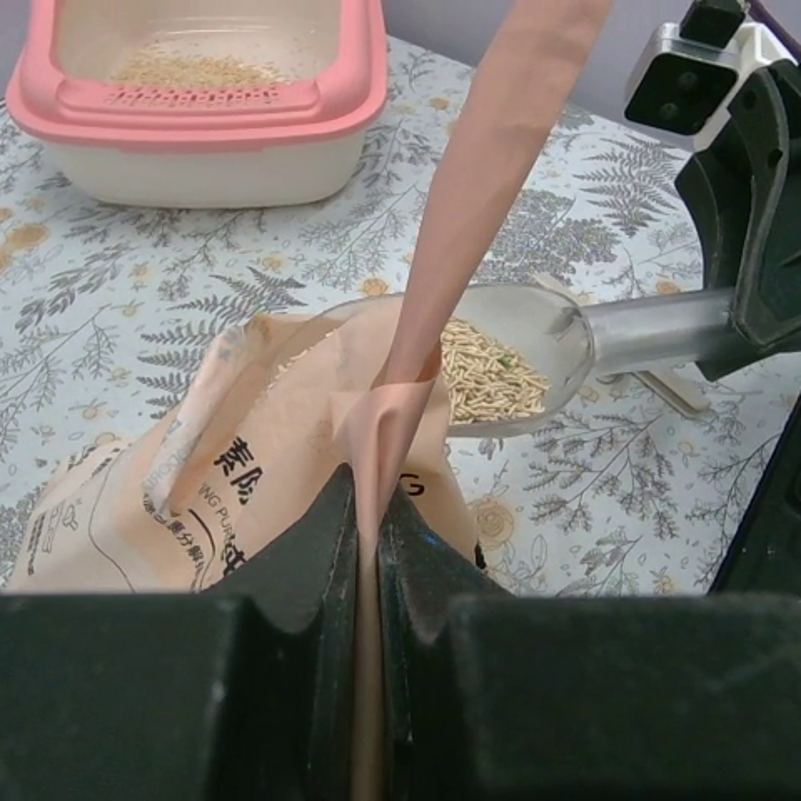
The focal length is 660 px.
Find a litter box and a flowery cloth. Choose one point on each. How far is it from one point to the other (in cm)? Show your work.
Litter box: at (172, 104), depth ≈ 44.9 cm
Flowery cloth: at (34, 317), depth ≈ 44.9 cm
Difference in the image plane ≈ 17.6 cm
Depth difference = 44.9 - 44.9 = 0.0 cm
Distance = √(difference in the image plane² + depth difference²) = √(17.6² + 0.0²) = 17.6 cm
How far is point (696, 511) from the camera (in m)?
0.377
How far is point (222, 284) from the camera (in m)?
0.475
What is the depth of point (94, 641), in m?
0.032
